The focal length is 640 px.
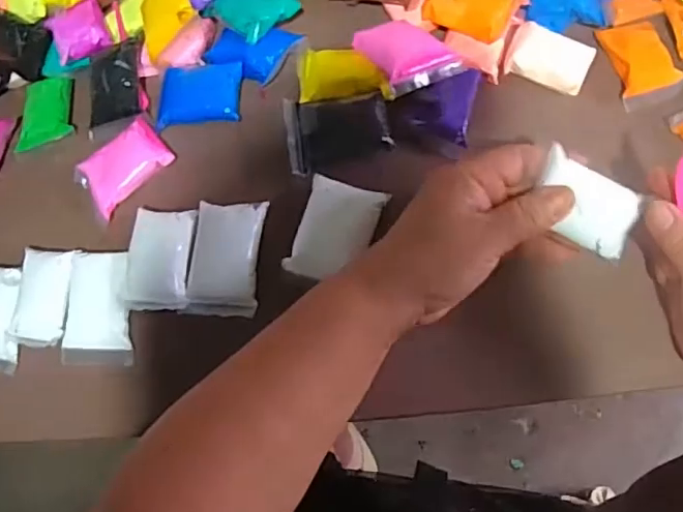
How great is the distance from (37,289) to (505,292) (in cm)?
32.9

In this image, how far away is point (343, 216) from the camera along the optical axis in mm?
395

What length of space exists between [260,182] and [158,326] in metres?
0.114

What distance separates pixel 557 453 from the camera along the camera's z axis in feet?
3.086

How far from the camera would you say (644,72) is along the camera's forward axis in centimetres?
40.8

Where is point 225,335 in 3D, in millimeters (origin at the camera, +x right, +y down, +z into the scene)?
(-75, 47, 398)

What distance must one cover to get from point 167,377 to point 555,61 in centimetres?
33.6

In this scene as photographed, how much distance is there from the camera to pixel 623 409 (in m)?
0.942

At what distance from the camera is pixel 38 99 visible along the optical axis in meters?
0.455

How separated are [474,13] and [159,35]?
0.748 feet

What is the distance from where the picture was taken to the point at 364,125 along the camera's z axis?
0.417 meters

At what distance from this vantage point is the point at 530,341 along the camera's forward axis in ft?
1.305

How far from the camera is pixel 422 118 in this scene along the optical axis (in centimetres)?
41.3

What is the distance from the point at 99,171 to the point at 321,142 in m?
0.164

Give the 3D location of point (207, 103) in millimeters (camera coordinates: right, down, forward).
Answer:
(-99, -106, 438)

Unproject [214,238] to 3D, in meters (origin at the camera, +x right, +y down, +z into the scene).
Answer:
(-0.084, -0.013, 0.410)

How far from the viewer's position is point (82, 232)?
0.439 meters
